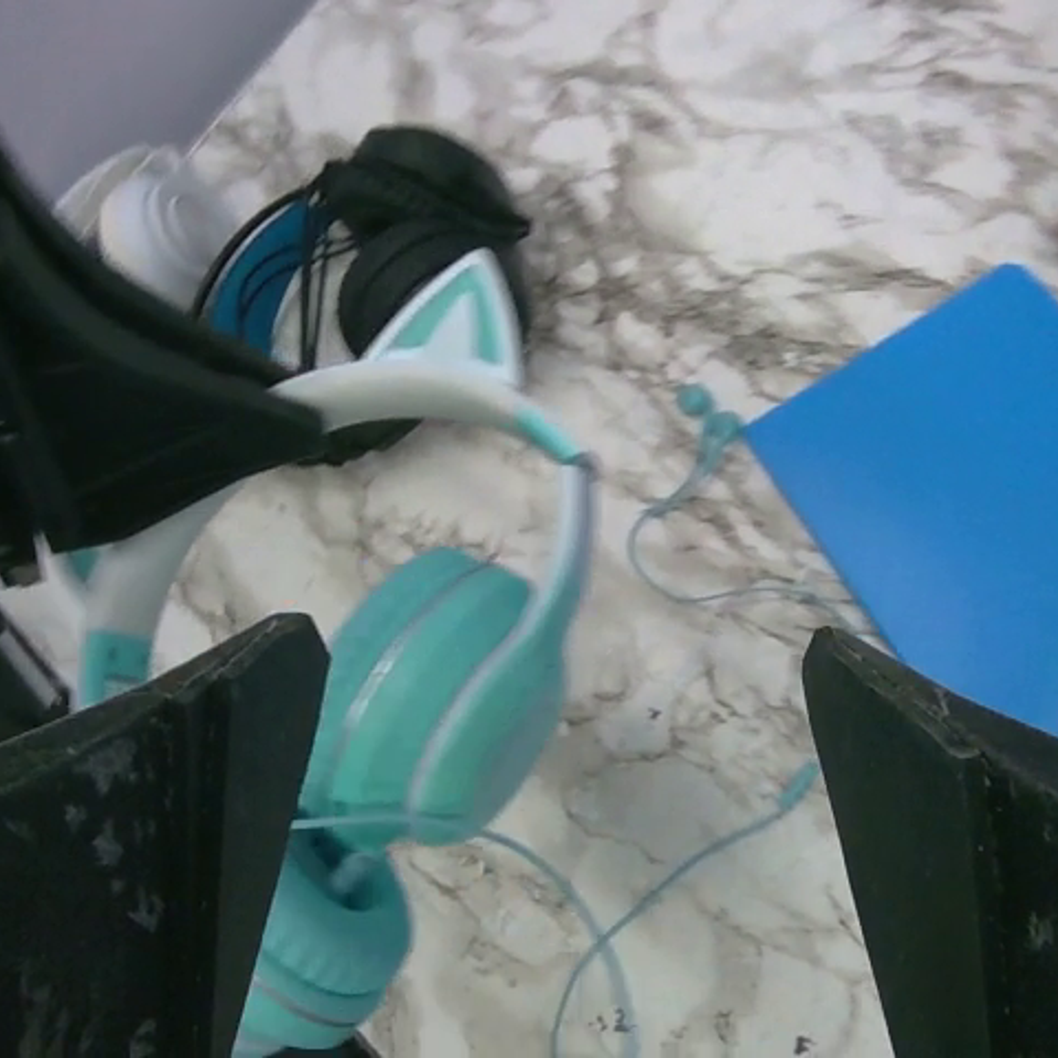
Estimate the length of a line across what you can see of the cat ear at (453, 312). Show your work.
True size ≈ 3.6 cm
Opposite edges: (444, 362), (464, 255)
Size in pixels = √((464 − 444)² + (362 − 255)²) = 109 px
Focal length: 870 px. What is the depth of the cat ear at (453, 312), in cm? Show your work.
Distance = focal length × true size ÷ size in pixels = 870 × 3.6 ÷ 109 = 28.7 cm
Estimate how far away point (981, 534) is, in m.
0.390
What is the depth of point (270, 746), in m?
0.128
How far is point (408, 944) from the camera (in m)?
0.241
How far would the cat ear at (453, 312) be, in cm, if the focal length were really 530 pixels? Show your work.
Distance = focal length × true size ÷ size in pixels = 530 × 3.6 ÷ 109 = 17.5 cm
